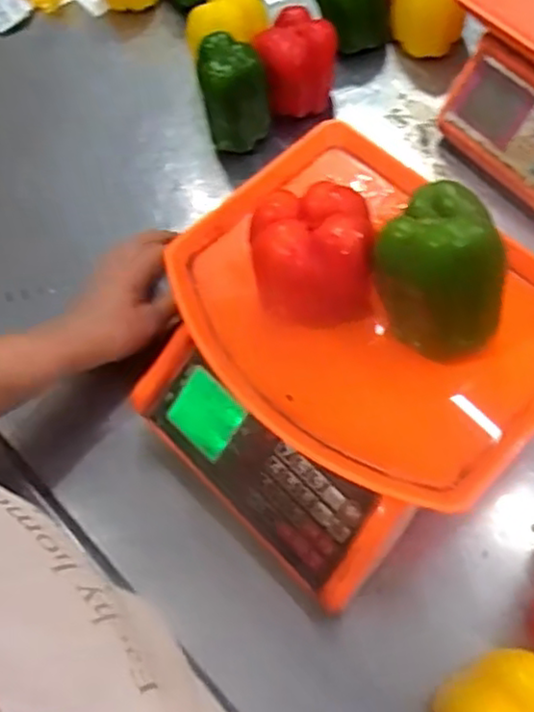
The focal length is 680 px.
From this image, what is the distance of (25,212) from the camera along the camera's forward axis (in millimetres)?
753

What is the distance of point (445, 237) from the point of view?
37.5 cm

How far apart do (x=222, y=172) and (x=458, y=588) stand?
1.530ft

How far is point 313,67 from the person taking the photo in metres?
0.655

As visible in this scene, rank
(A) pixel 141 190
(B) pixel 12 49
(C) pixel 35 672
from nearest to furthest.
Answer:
(C) pixel 35 672 < (A) pixel 141 190 < (B) pixel 12 49

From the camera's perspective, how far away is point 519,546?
1.681 ft

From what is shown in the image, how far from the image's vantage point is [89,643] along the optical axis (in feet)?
0.903

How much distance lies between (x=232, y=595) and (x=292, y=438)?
153mm

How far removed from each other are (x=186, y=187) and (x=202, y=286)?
0.232 meters

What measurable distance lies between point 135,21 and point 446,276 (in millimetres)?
612

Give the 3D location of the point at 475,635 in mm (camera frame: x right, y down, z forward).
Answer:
(153, 204, 490)

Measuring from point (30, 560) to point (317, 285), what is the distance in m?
0.241

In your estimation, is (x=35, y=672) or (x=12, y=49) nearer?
(x=35, y=672)

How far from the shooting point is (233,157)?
0.723 metres

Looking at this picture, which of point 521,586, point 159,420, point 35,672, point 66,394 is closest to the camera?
point 35,672

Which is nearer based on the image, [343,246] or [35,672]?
[35,672]

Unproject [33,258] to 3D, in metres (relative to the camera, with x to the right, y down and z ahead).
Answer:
(-0.229, -0.098, 0.717)

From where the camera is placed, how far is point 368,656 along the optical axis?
0.493 m

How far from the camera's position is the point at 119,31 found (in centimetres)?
83.5

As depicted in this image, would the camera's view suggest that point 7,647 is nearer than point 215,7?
Yes

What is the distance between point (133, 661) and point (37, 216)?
1.863 ft

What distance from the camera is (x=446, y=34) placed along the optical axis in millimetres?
718

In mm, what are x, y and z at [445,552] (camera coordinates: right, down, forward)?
(139, 152, 522)
